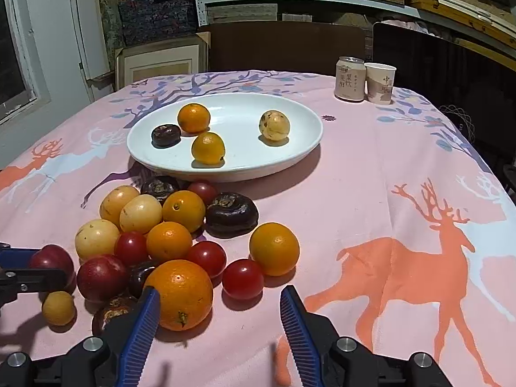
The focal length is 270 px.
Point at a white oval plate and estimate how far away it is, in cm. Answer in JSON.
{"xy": [235, 113], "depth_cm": 42.3}
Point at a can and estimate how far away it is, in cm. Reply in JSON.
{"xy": [348, 69], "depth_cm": 43.9}
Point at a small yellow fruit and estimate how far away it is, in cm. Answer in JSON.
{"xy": [58, 307], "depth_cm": 16.9}
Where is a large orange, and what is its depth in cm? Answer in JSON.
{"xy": [183, 285], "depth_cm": 15.9}
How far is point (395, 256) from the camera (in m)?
0.19
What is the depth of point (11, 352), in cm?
15.4
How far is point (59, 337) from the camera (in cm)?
17.0
